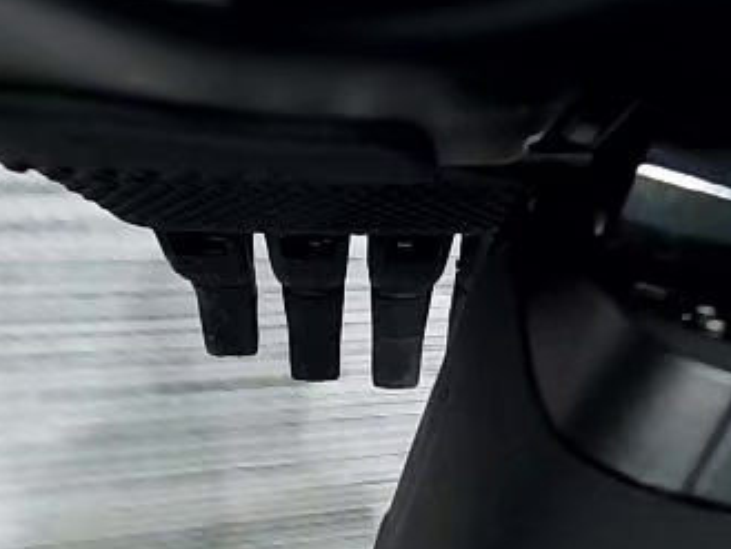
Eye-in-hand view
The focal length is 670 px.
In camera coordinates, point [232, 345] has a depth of 186 millimeters.
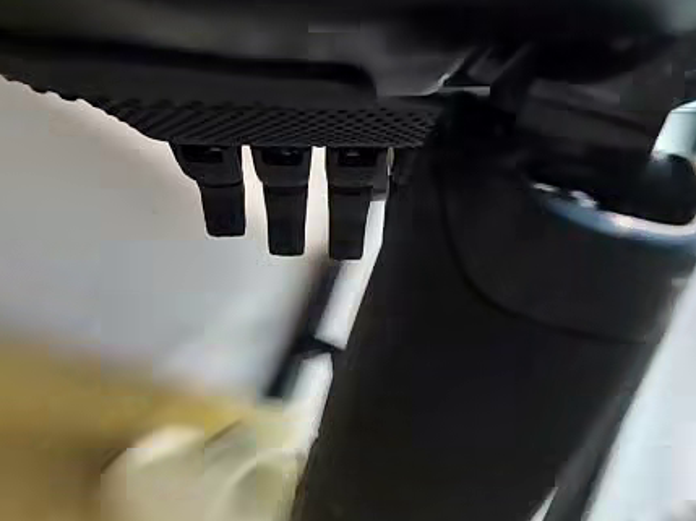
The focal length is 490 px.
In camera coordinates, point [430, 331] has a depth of 66 millimeters.
